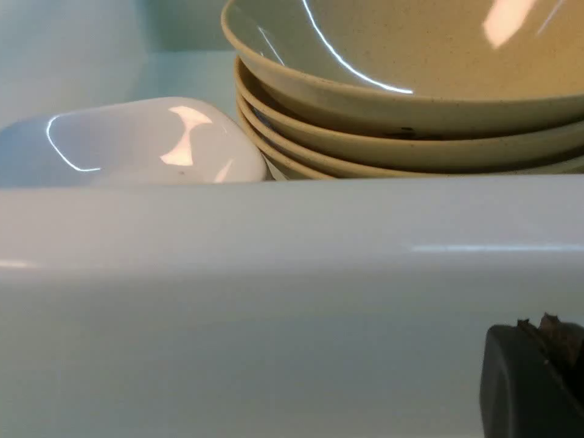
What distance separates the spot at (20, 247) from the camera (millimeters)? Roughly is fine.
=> About 140 millimeters
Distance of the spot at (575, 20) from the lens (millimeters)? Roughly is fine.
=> About 317 millimeters
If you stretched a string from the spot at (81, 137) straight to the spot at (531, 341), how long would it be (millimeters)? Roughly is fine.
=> About 269 millimeters
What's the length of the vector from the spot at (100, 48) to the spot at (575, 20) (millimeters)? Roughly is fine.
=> About 362 millimeters
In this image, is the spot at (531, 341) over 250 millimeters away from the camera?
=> No
